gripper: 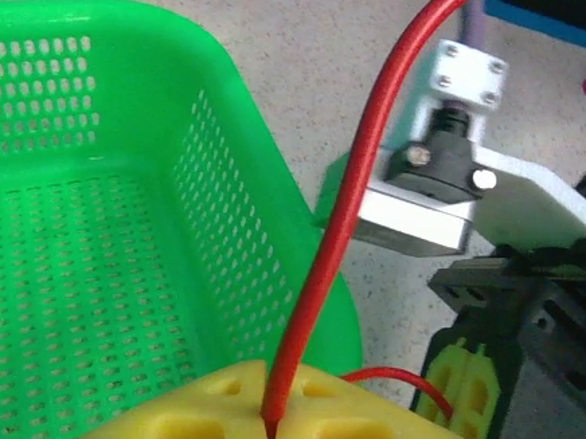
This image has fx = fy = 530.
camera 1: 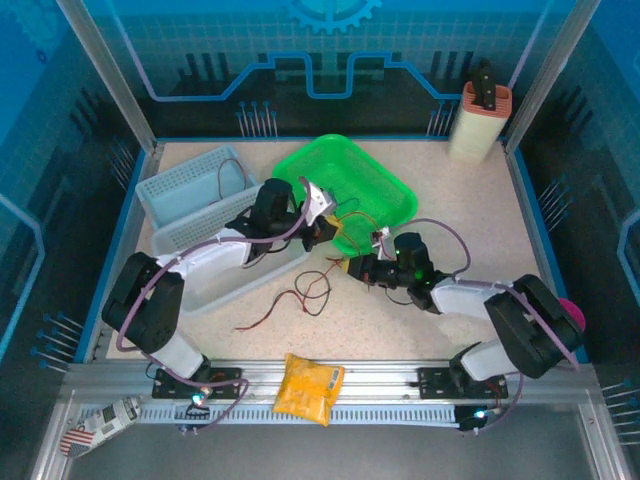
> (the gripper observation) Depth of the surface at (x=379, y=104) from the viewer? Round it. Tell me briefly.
The surface at (x=379, y=104) sits 0.07 meters from the camera.
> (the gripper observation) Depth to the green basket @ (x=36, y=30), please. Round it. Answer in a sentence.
The estimated depth of the green basket @ (x=36, y=30) from the camera is 0.26 meters.
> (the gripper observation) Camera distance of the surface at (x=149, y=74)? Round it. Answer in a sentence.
The z-distance from the camera to the surface at (x=149, y=74) is 0.29 meters.
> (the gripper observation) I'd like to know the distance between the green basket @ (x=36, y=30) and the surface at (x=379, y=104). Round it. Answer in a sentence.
The actual distance between the green basket @ (x=36, y=30) and the surface at (x=379, y=104) is close to 0.26 meters.
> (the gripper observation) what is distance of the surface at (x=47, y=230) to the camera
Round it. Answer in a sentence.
The image puts the surface at (x=47, y=230) at a depth of 0.29 meters.
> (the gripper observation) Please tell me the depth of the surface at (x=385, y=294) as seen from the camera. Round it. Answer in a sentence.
Relative to the camera, the surface at (x=385, y=294) sits at a depth of 0.32 meters.
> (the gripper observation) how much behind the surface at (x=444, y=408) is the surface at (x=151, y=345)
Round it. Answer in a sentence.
The depth of the surface at (x=151, y=345) exceeds that of the surface at (x=444, y=408) by 0.10 meters.
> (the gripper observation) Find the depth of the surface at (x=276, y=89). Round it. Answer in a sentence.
From where the picture was taken, the surface at (x=276, y=89) is about 0.41 meters away.
